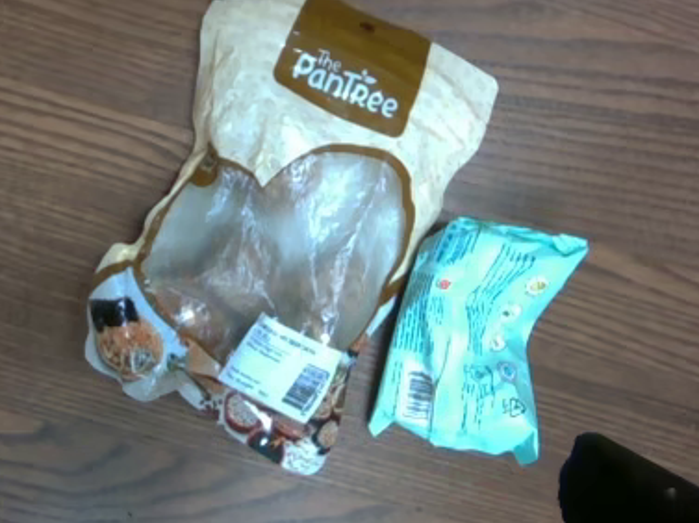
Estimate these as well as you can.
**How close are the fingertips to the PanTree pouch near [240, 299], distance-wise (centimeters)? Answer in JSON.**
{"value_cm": 18.3}

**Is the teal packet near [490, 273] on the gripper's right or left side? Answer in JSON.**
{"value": "right"}

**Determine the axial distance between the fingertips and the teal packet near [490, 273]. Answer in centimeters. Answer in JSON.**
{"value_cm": 18.2}

